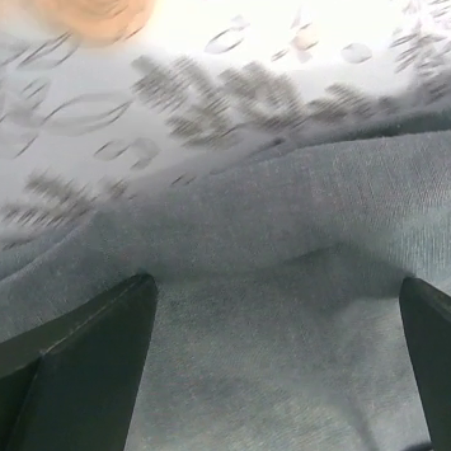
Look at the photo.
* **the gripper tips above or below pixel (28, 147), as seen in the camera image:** Below.
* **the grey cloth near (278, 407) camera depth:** 17.1 cm.
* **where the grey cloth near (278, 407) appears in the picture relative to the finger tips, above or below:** Below.
